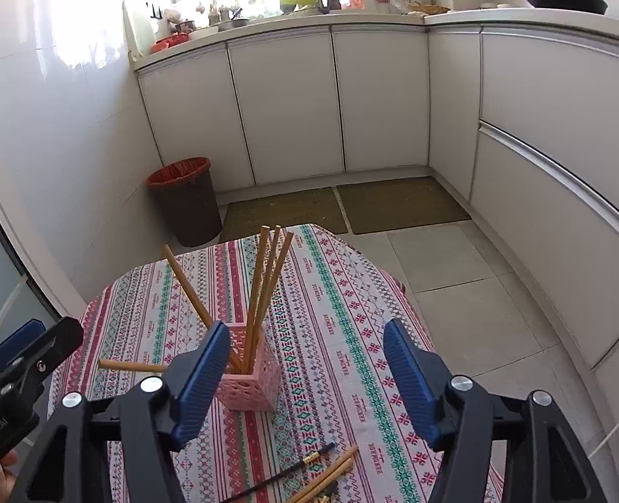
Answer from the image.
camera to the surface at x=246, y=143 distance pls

approximately 115.7 cm

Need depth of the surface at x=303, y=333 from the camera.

approximately 43.0 cm

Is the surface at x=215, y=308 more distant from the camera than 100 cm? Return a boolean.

false

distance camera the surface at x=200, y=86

approximately 97.6 cm

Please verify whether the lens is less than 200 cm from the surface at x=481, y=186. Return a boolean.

true

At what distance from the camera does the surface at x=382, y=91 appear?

approximately 105.0 cm

